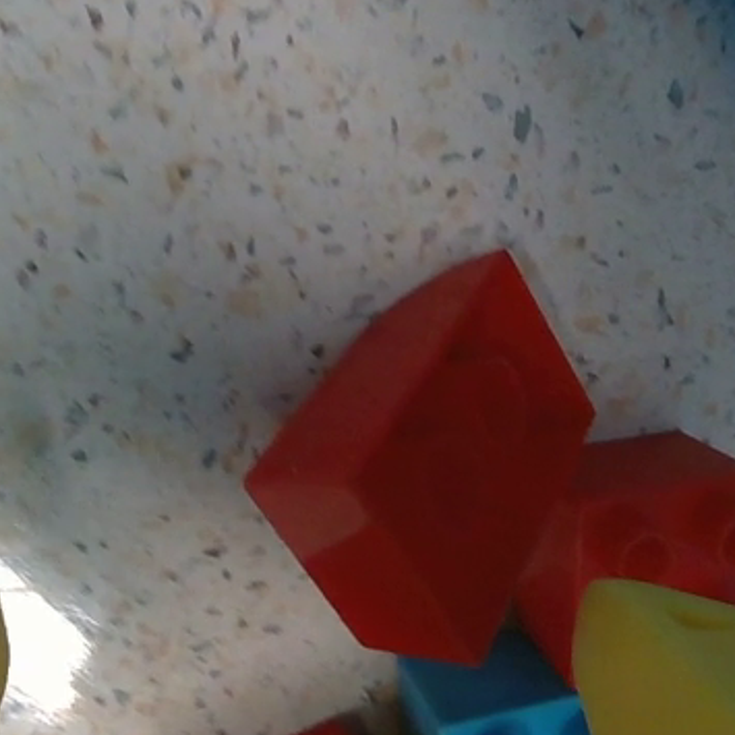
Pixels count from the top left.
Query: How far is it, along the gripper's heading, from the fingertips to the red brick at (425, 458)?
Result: ~1.3 cm
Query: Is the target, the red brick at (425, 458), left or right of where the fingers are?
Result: Right
